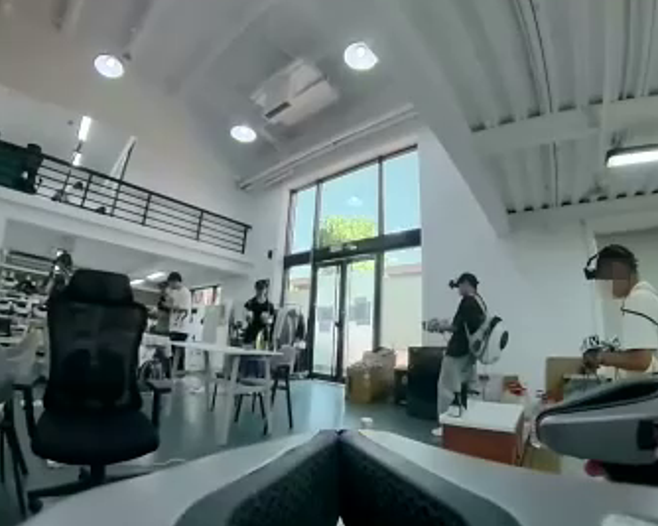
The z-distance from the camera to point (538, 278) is 323 cm.
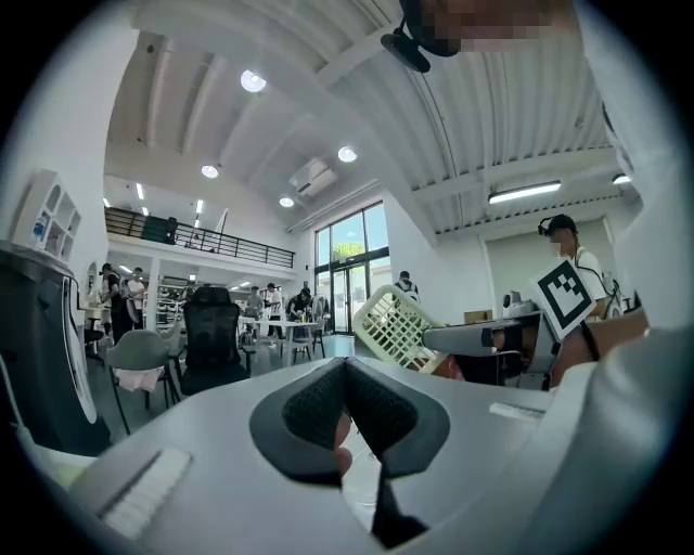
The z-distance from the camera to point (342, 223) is 596 cm.
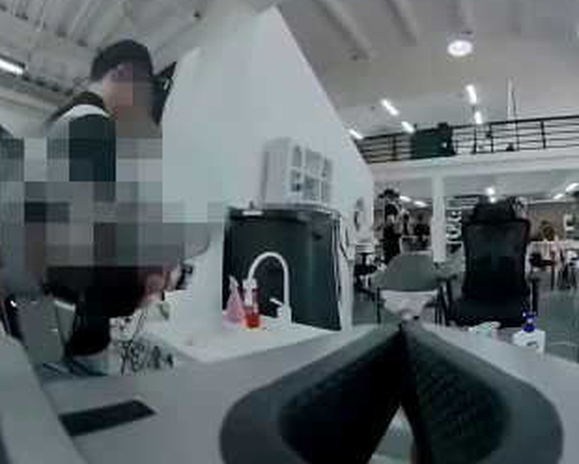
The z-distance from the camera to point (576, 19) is 262 cm.
